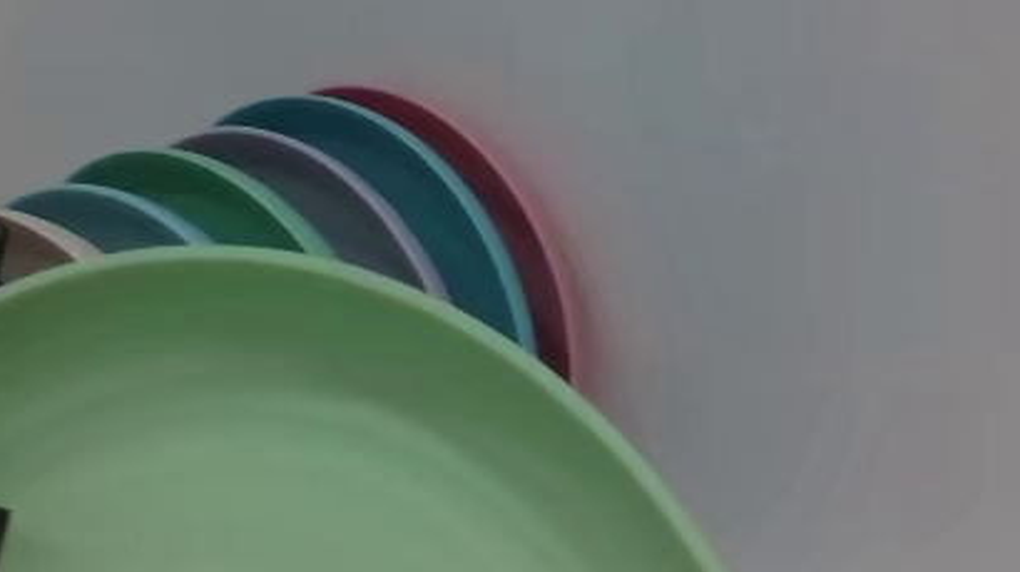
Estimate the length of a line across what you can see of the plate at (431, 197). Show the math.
Real span ≈ 11.8 cm
Edge pixels: (274, 97), (519, 285)
Span in the image = √((519 - 274)² + (285 - 97)²) = 309 px
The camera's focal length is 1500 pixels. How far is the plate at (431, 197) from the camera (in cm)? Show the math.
Depth = focal length × real span / span in the image = 1500 × 11.8 / 309 = 57.3 cm
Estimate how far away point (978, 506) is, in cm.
50.5
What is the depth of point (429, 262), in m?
0.536
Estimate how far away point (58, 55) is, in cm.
69.1
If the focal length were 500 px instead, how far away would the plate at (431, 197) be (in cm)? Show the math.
Depth = focal length × real span / span in the image = 500 × 11.8 / 309 = 19.1 cm
